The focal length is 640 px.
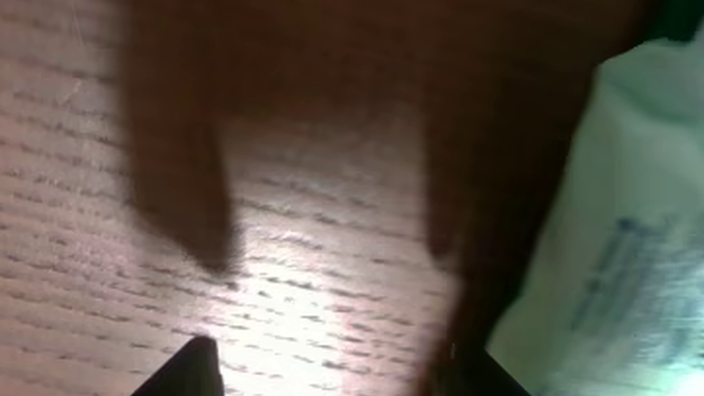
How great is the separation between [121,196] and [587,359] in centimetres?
7.3

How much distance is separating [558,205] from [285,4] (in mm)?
49

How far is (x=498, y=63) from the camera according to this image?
97mm

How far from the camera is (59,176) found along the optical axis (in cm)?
9.8

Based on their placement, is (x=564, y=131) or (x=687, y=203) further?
(x=564, y=131)

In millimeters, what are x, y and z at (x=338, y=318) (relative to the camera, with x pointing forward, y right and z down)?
(114, -3, 21)

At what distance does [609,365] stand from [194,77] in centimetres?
7.1

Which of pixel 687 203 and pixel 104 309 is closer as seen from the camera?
pixel 687 203

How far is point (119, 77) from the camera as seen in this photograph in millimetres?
92

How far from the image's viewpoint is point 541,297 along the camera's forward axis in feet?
0.31

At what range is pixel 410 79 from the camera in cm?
9.7

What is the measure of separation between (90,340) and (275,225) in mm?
40

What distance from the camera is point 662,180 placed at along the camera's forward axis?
8.2 cm

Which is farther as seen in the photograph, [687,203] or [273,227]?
[273,227]

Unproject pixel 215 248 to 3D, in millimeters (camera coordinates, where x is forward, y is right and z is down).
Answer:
(106, -23, 8)

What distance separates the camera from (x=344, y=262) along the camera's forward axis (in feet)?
0.36

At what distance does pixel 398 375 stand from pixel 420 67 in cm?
5.8

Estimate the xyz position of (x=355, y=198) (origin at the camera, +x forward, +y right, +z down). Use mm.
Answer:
(104, 1, 0)

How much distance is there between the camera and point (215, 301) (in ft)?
0.36

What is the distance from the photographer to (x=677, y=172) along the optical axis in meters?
0.08
